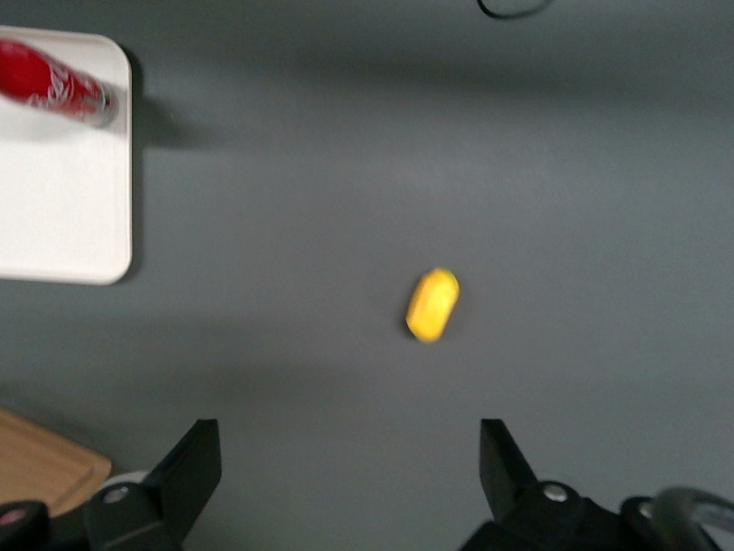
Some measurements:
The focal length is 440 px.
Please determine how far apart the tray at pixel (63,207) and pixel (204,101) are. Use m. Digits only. 0.201
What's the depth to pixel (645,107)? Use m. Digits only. 0.518
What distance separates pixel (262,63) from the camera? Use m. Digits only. 0.489
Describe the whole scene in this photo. A plain grey surface is seen from above, with a small yellow object lying near the middle. A pale tray holding a red item is partly in view at the upper left, and part of a brown wooden item shows at the lower left. Black gripper parts reach in from the bottom edge, and a bit of dark cable shows at the top.
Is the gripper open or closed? The gripper is open, with a wide gap between its two black fingers.
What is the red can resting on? The red can is lying on the white tray.
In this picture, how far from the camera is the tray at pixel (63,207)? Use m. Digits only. 0.498
